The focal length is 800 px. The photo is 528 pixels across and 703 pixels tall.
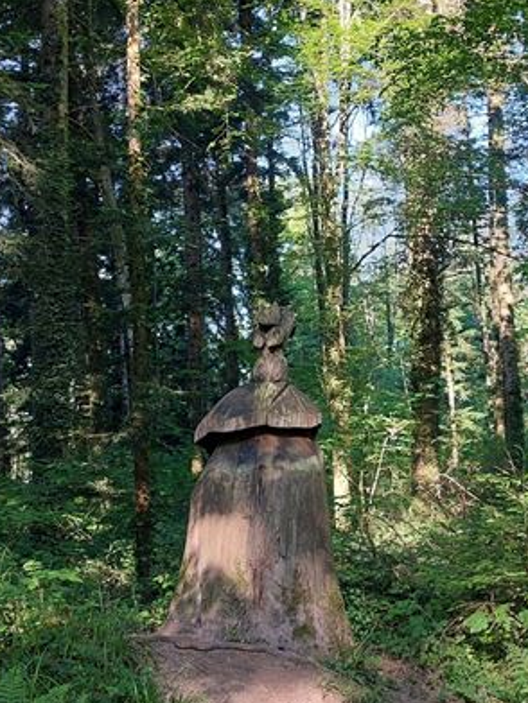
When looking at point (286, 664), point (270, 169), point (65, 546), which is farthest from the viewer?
point (270, 169)

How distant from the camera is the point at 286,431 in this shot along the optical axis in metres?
7.58

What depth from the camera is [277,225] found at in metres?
16.7

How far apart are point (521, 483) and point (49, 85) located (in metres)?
8.09

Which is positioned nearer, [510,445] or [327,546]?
[327,546]

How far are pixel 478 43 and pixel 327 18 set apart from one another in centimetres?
395

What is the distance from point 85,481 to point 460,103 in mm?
9357

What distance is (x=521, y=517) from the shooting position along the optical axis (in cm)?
808

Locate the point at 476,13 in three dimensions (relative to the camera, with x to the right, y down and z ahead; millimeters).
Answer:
(2124, -3386, 7907)

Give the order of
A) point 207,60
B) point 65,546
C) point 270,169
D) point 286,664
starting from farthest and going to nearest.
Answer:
1. point 270,169
2. point 207,60
3. point 65,546
4. point 286,664

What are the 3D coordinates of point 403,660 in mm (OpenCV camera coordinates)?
(1300, 2888, 7601)

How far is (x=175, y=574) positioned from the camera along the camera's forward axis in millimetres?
10260

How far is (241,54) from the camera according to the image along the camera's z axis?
509 inches

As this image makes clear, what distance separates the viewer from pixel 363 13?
12992 mm

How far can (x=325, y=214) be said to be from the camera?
13232 mm

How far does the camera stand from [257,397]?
7647 mm

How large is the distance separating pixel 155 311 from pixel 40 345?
4.05 m

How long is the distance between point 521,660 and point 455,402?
24.5m

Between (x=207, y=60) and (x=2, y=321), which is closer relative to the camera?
(x=207, y=60)

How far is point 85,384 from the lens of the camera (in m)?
12.4

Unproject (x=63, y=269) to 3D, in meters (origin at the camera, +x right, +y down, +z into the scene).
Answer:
(-2.76, -1.13, 10.99)

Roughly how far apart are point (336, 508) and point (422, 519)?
1329mm

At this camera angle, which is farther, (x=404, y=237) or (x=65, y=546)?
(x=404, y=237)
